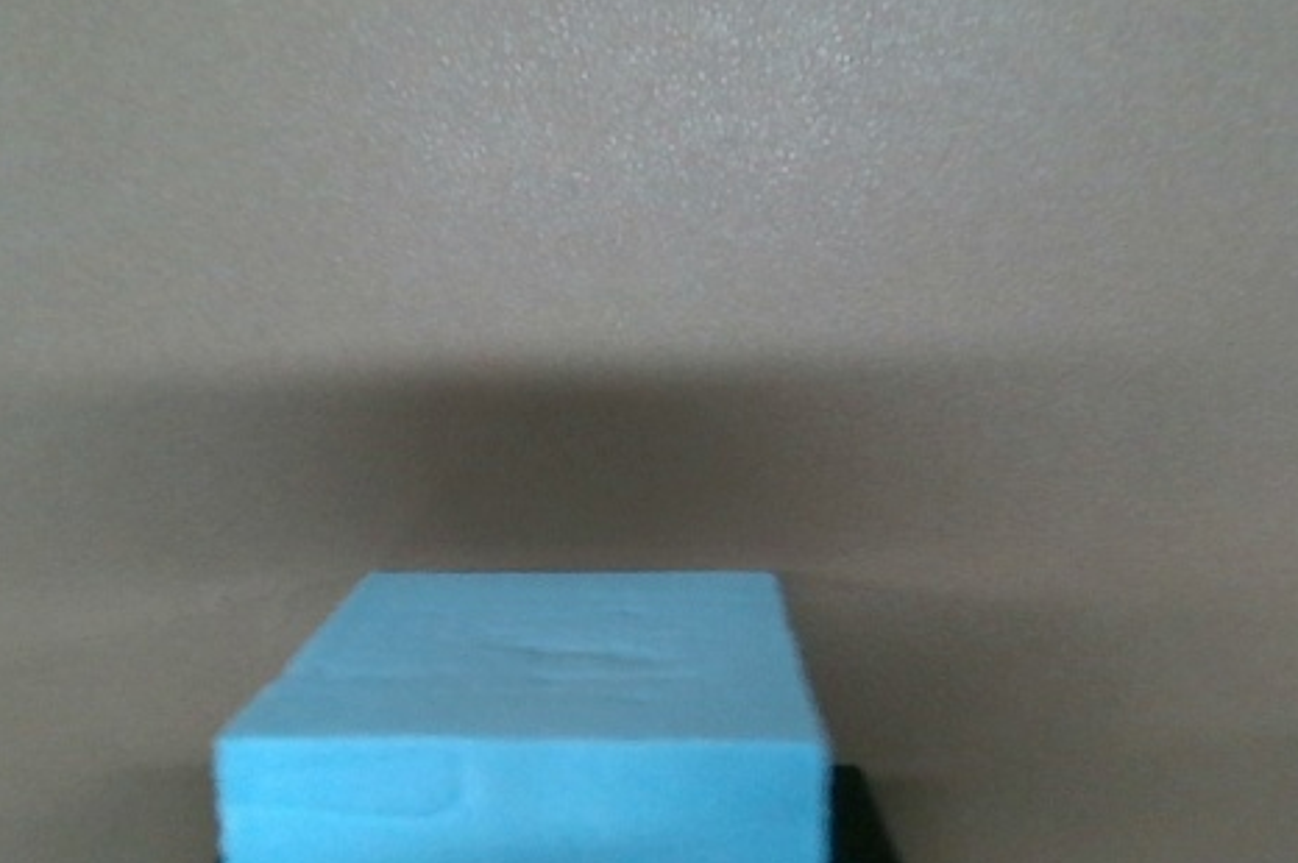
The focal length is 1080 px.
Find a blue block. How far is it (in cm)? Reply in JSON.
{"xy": [522, 805], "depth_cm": 10.5}
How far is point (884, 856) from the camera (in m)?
0.13
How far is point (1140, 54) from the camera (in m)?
0.15
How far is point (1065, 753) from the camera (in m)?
0.16
